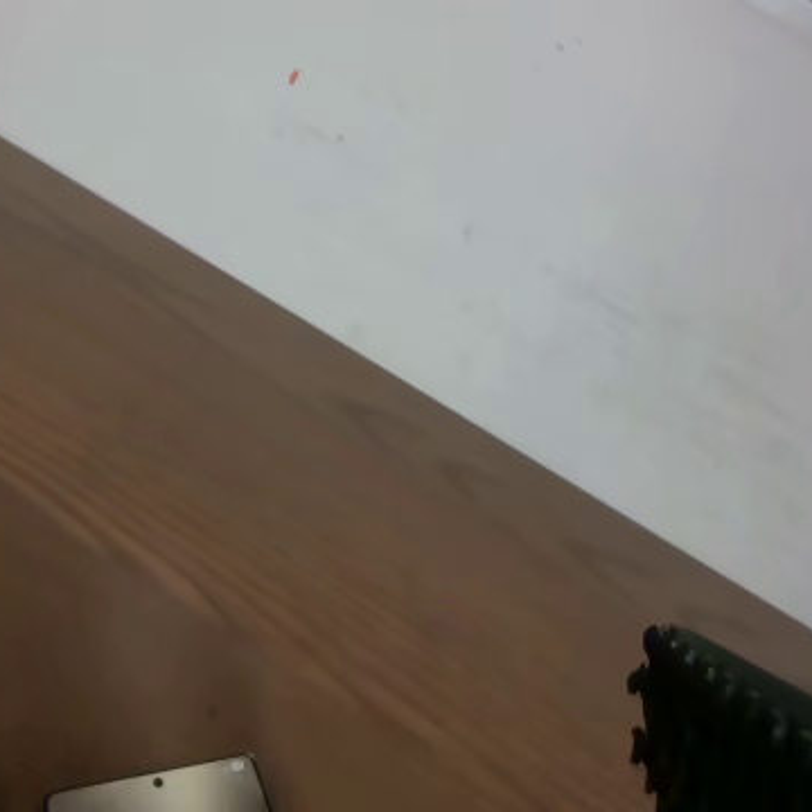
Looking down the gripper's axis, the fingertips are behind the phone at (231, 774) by 0.101 m.
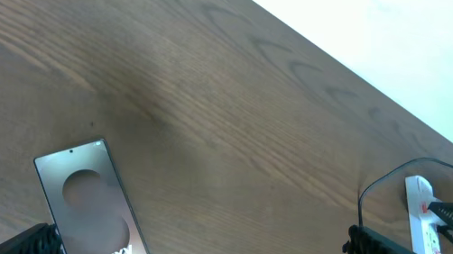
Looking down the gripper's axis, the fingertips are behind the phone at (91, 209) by 0.179 m.
